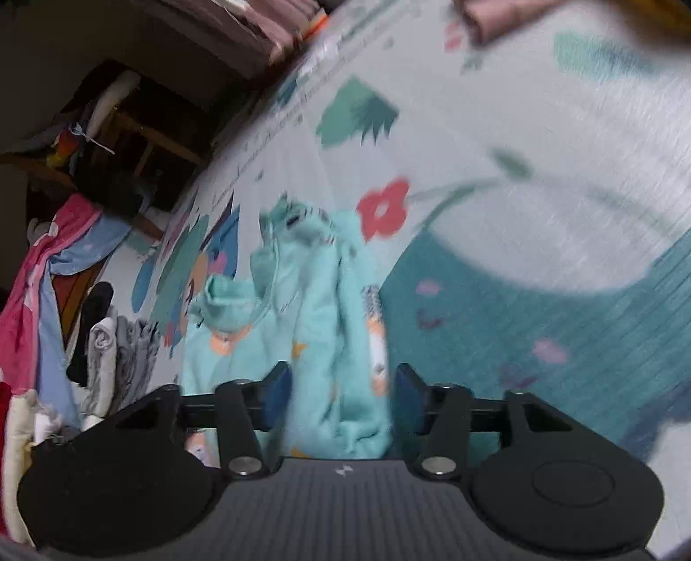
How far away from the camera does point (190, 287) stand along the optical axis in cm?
53.2

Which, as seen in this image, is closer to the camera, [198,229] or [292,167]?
[292,167]

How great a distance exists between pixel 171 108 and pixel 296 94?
882 millimetres

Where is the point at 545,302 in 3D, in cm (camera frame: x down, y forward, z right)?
(0.9, 12.8, 9.0)

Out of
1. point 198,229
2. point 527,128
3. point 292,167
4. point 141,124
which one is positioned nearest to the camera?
point 527,128

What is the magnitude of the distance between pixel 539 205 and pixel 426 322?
0.088 meters

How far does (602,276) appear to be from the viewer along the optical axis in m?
0.112

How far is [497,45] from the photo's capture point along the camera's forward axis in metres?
0.222

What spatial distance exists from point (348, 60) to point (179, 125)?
940 millimetres

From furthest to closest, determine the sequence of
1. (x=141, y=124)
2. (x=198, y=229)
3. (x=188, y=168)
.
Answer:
(x=188, y=168)
(x=141, y=124)
(x=198, y=229)

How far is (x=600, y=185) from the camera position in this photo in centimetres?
12.4

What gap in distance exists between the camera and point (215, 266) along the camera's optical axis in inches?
18.25

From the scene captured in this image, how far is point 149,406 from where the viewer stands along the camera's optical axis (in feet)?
0.238

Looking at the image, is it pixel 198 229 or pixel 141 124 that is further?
pixel 141 124

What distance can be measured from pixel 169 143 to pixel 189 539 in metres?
1.198

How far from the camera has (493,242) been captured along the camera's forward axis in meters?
0.161

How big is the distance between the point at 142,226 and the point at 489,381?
133.9cm

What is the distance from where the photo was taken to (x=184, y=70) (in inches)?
41.91

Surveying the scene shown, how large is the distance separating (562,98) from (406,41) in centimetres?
29.1

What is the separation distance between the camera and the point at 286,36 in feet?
2.029

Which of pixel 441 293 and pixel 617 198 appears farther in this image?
pixel 441 293

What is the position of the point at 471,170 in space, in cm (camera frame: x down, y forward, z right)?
(-7.1, 19.2, 8.0)

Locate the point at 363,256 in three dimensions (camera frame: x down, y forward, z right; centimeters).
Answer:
(-1.6, 21.8, 1.2)
